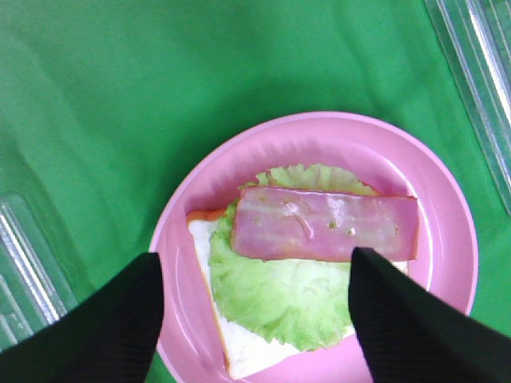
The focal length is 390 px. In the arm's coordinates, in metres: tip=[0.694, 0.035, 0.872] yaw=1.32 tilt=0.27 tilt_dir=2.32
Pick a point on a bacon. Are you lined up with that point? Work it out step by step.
Bacon: pixel (281, 223)
Where the gripper would land: (219, 196)
Offset right in the image ≈ 0.035 m
Offset up in the image ≈ -0.013 m
Image right, in the arm's axes = (cos(yaw), sin(yaw)) = (cos(1.32), sin(1.32)) = (0.248, 0.969)
Image up, in the arm's axes = (-sin(yaw), cos(yaw)) = (-0.969, 0.248)
Move = offset right × image right + offset up × image up = 0.035 × (0.248, 0.969) + (-0.013) × (-0.969, 0.248) = (0.021, 0.031) m
New position = tip + move = (0.694, 0.035) + (0.021, 0.031) = (0.715, 0.066) m
Length of the move = √(0.021² + 0.031²) = 0.037 m
Lined up (within 0.02 m)? 0.037 ≥ 0.02, so no
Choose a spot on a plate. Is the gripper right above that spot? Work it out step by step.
Plate: pixel (386, 157)
Where the gripper would land: (219, 196)
Offset right in the image ≈ 0.108 m
Offset up in the image ≈ 0.026 m
Image right, in the arm's axes = (cos(yaw), sin(yaw)) = (cos(1.32), sin(1.32)) = (0.248, 0.969)
Image up, in the arm's axes = (-sin(yaw), cos(yaw)) = (-0.969, 0.248)
Move = offset right × image right + offset up × image up = 0.108 × (0.248, 0.969) + 0.026 × (-0.969, 0.248) = (0.002, 0.111) m
New position = tip + move = (0.694, 0.035) + (0.002, 0.111) = (0.696, 0.146) m
Length of the move = √(0.002² + 0.111²) = 0.111 m
Lined up (within 0.02 m)? 0.111 ≥ 0.02, so no
